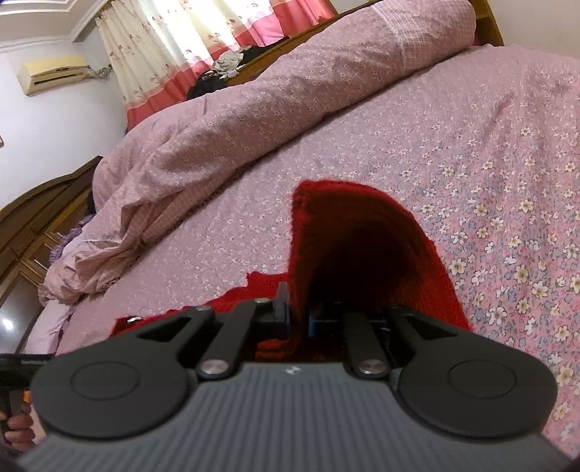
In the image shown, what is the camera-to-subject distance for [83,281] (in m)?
0.632

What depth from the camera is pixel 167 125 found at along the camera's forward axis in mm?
1012

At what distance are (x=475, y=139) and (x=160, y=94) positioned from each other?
2709 millimetres

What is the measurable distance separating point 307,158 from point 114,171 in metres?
1.065

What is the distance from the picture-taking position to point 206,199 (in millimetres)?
605

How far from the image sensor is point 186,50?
2122mm

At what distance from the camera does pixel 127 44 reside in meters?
1.892

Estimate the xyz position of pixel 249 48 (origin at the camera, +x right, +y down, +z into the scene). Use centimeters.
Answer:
(-40.9, -161.4, 210.0)

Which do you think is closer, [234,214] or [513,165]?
[513,165]

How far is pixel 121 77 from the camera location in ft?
6.636

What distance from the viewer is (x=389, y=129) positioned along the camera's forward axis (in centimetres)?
36.1

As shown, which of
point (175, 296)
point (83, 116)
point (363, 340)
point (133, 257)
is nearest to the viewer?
point (363, 340)

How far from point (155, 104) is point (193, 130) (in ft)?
7.290

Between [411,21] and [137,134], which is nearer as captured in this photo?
[411,21]

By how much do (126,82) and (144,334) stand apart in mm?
2955

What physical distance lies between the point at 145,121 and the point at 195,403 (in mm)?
1305

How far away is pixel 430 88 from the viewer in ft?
1.265

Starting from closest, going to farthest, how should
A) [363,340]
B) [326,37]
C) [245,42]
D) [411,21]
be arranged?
[363,340] < [411,21] < [326,37] < [245,42]

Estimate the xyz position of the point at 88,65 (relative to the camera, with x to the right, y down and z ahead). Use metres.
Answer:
(-2.109, -1.615, 1.791)

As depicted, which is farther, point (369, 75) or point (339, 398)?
point (369, 75)

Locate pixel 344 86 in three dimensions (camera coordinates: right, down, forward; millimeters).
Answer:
(101, -272, 488)

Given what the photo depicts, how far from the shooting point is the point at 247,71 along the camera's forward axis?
6.380 ft

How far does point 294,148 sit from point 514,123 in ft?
1.307
